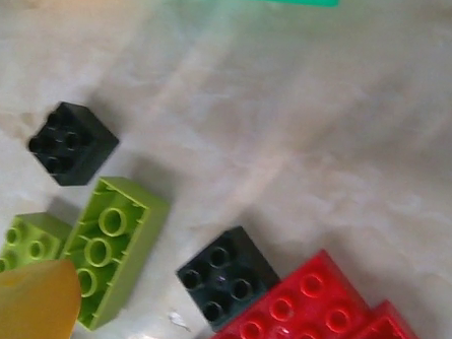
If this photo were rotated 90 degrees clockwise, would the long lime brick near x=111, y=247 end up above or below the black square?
above
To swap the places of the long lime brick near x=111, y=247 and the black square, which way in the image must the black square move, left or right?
left
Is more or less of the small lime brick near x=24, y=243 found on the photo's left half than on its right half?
more
